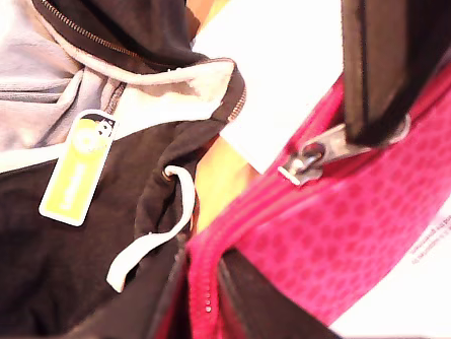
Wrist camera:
To spot the bag at x=353, y=204 near the end of an edge-to-edge sweep of the photo, should the sweep begin at the right or left edge?
=> left
If the hand sits mid-frame, which side of it, right or left, has more room to spare because of the bag at x=353, y=204?
=> left
